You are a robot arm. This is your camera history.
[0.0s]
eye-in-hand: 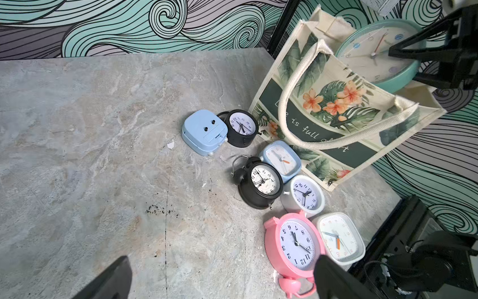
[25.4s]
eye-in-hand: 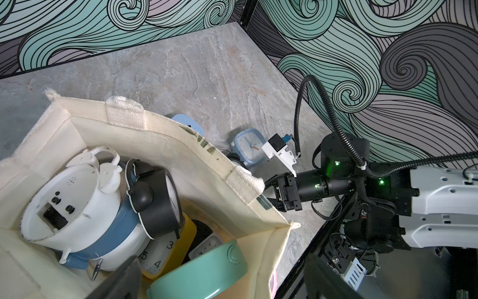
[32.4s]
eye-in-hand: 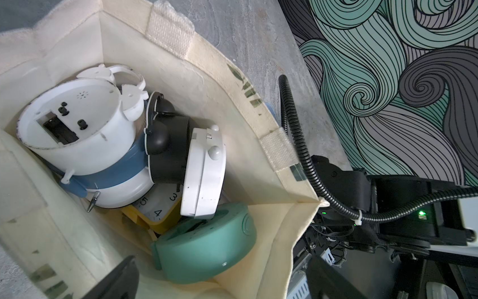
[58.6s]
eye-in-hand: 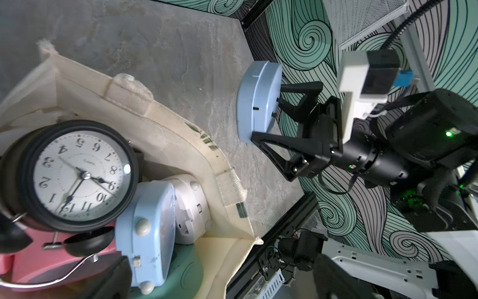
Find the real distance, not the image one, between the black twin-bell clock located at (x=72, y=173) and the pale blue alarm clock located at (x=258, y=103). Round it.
~19 cm.
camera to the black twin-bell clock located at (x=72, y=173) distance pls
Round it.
~14 cm.
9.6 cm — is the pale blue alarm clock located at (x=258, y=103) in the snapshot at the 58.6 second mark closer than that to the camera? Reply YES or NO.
NO.
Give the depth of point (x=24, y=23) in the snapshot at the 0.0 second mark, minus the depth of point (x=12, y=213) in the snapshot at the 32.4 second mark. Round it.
27 cm.
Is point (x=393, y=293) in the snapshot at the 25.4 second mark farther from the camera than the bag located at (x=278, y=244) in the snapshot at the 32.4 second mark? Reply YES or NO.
YES.
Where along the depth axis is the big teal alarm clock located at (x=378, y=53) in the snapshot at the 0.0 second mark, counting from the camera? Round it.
~36 cm.
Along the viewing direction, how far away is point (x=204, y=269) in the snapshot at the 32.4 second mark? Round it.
~18 cm.
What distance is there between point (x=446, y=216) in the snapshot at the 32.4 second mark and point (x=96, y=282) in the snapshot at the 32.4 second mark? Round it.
~35 cm.
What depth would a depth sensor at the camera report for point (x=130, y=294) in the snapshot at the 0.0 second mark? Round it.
~26 cm.
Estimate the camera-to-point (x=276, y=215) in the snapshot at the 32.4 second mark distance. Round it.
~22 cm.
